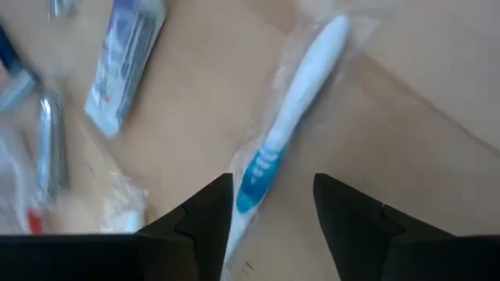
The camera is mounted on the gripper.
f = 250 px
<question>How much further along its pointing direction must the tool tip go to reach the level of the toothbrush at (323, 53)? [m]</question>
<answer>0.013</answer>
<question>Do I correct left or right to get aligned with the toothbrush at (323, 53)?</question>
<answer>right</answer>
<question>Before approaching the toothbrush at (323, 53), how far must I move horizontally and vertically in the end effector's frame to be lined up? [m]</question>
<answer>right: 0.019, then up: 0.055</answer>
